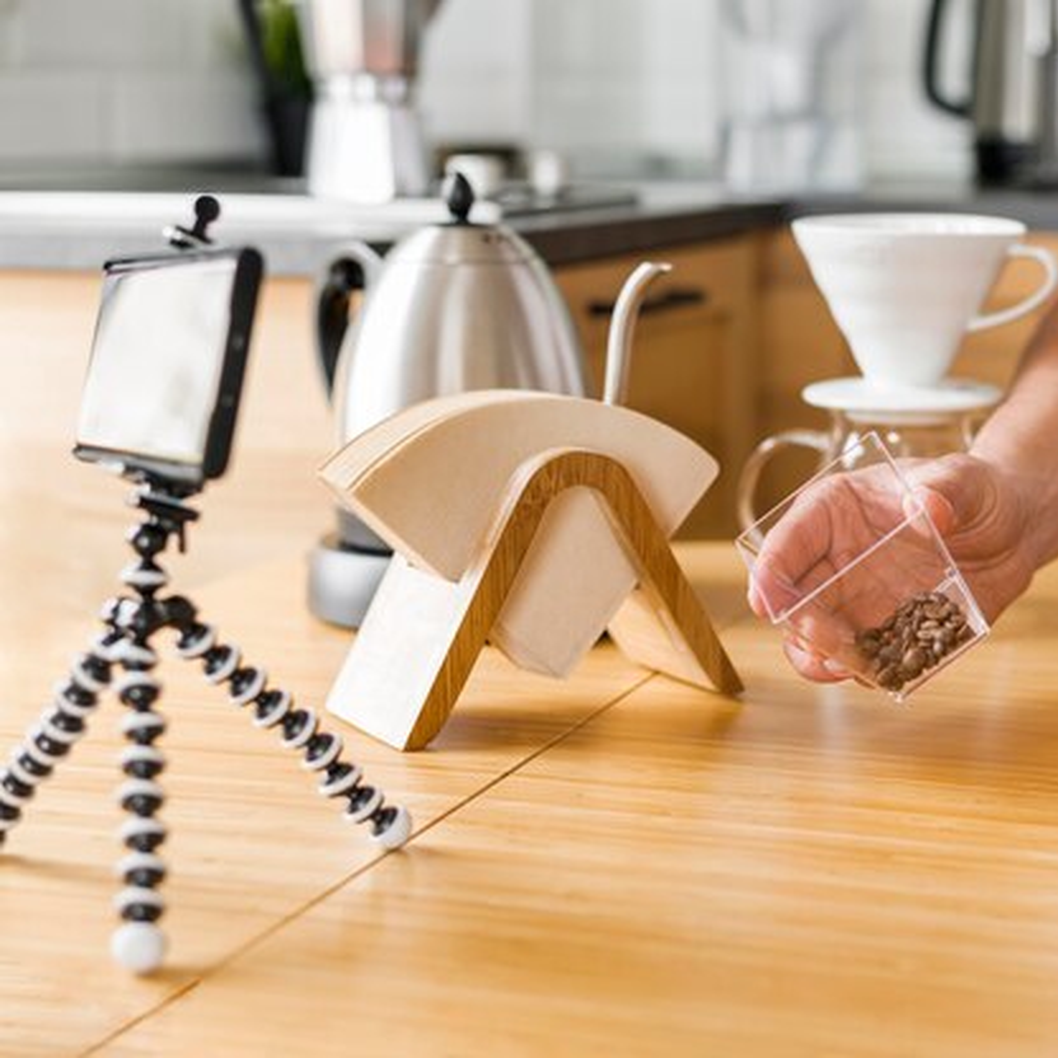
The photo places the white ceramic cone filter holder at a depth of 6.5 feet.
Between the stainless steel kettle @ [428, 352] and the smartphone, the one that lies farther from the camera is the stainless steel kettle.
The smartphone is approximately 0.2 feet in width.
